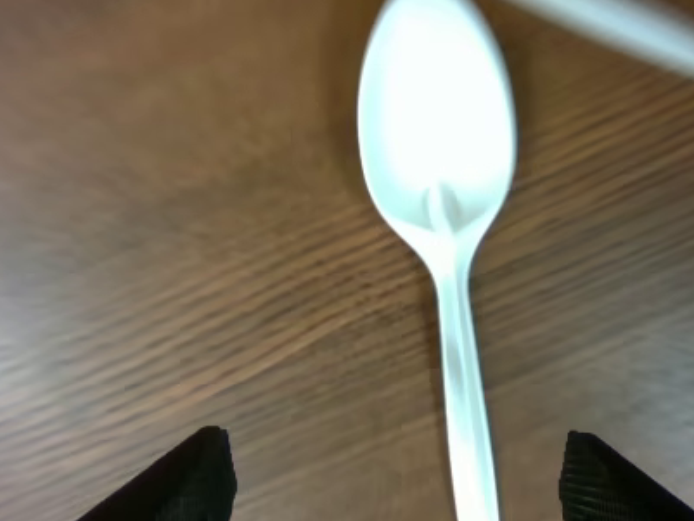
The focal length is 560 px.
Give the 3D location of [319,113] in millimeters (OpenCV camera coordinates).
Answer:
(-7, -38, 147)

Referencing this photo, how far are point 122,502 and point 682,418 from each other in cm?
15.1

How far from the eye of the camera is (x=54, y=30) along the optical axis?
0.478 feet

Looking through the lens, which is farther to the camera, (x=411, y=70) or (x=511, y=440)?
(x=511, y=440)

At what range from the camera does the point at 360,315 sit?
0.500 feet

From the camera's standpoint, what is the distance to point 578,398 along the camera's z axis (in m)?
0.154

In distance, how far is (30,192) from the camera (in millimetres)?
150

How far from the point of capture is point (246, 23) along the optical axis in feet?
0.474

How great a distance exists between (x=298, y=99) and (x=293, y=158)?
1.5 centimetres

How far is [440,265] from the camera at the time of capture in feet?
0.477

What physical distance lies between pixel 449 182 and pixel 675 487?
11.3 cm

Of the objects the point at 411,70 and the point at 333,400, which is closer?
the point at 411,70

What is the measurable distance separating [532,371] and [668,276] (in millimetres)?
47

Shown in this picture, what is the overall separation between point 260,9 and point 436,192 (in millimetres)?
65

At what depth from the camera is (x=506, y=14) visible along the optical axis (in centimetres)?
14.3

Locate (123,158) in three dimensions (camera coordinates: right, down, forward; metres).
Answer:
(-0.057, -0.026, 0.149)

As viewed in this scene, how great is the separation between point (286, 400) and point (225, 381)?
1.7 cm

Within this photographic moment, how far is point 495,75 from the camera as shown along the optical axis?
13.3 cm

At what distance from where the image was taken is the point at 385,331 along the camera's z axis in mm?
153

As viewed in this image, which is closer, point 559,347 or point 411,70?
point 411,70

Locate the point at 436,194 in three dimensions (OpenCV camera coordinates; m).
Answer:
(0.023, -0.017, 0.141)
